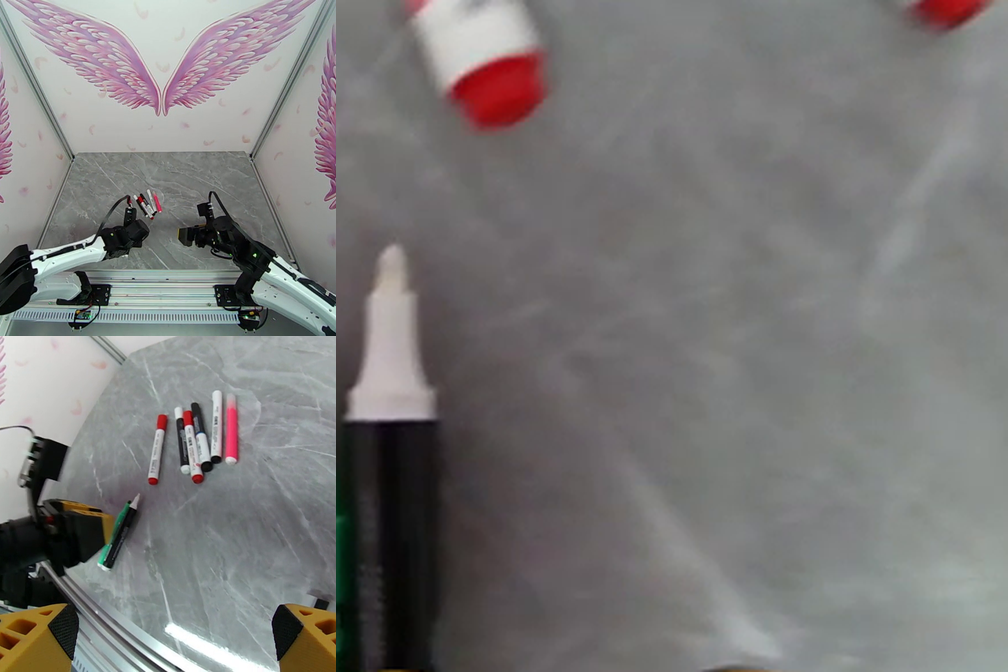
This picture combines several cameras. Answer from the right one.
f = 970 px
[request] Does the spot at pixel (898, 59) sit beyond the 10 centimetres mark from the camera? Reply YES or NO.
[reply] YES
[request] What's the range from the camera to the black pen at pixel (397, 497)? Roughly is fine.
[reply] ~0.14 metres
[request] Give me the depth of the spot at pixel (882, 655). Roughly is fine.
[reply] ~0.16 metres
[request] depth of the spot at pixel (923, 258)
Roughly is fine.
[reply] ~0.16 metres
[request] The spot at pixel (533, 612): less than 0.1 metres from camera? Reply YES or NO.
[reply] NO
